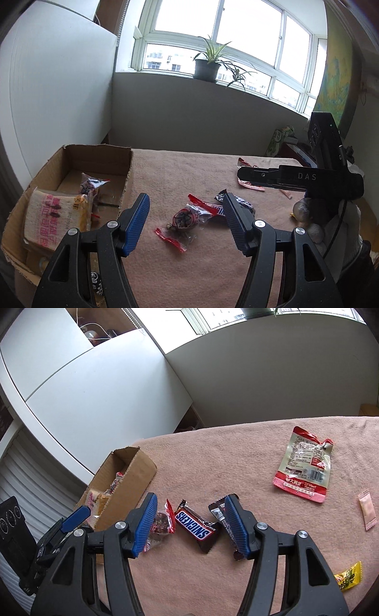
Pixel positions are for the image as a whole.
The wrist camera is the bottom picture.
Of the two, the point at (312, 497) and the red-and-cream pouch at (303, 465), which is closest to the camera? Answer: point at (312, 497)
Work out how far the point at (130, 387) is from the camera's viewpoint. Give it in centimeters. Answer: 49
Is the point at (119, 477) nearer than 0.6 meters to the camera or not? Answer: yes
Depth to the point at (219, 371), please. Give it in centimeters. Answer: 59
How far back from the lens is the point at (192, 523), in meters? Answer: 0.18
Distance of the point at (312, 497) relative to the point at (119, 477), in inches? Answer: 14
